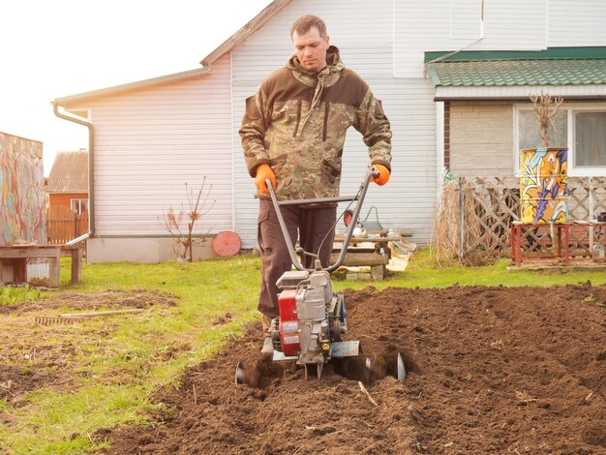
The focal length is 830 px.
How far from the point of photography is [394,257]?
1441cm

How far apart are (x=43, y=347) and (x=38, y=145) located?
8.14 m

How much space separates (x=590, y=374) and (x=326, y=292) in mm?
1685

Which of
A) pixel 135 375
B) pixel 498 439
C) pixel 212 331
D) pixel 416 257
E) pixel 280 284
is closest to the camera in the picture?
pixel 498 439

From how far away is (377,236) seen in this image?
38.5 ft

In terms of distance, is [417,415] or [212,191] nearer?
[417,415]

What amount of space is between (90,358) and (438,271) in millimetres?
6854

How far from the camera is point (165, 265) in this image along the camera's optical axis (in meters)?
15.7

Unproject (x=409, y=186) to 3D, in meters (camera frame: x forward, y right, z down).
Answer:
(16.86, 2.19, -0.84)

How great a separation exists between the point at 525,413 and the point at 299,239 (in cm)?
205

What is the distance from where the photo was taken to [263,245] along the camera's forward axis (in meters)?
5.24

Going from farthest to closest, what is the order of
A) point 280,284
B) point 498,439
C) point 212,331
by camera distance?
1. point 212,331
2. point 280,284
3. point 498,439

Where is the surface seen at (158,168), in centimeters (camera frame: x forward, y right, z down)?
(1711, -300, -121)

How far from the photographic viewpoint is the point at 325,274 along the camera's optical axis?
175 inches

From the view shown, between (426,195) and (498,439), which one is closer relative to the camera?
(498,439)

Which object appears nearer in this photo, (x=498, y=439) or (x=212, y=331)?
(x=498, y=439)

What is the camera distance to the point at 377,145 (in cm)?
529

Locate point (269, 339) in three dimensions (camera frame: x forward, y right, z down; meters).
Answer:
(4.95, -0.20, 0.67)

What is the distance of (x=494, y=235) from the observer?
41.7 feet

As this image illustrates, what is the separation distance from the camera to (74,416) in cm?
455

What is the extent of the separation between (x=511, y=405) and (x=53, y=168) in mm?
53044

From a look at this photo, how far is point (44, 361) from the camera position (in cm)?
614

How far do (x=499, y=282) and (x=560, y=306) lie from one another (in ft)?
10.4
